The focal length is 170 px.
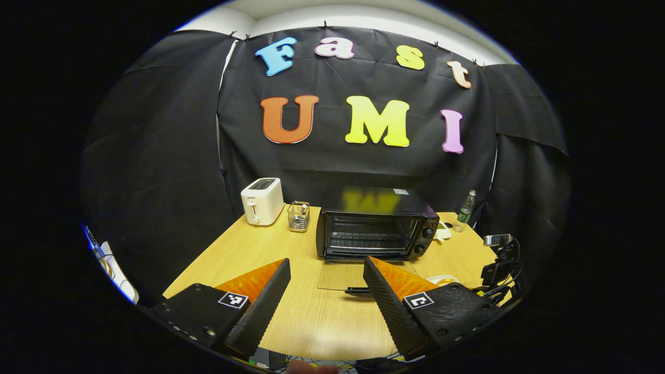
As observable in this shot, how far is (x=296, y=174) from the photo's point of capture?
87.3 cm

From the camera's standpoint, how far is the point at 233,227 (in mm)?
585

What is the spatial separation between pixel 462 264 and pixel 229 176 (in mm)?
1216

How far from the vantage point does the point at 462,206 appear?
1.845 ft

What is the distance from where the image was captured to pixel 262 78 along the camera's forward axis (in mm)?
675

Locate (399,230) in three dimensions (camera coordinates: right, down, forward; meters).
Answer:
(0.235, 0.156, 0.530)

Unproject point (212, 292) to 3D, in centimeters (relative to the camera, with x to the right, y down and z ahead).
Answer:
(-7.0, 6.8, 6.0)

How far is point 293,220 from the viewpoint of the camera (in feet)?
1.99

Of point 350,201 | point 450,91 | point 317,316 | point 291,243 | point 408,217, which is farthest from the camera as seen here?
point 450,91

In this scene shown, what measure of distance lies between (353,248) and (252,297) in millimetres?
428

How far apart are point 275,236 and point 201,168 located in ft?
1.93

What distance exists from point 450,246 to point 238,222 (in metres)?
0.88

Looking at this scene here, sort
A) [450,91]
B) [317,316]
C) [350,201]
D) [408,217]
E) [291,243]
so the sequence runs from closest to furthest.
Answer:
[317,316] < [408,217] < [350,201] < [291,243] < [450,91]

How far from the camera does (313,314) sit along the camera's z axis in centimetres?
28.2

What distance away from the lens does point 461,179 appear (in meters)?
0.79

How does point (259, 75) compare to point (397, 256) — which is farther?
point (259, 75)

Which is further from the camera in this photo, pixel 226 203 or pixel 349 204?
pixel 226 203

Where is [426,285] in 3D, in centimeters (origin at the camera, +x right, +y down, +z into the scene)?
(6.5, 7.3, 8.2)

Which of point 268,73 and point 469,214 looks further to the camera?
point 268,73

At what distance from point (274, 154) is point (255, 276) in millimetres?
830

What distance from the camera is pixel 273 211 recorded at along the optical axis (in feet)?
2.09

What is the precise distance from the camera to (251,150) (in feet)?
2.64

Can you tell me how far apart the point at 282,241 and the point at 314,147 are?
55.5 cm
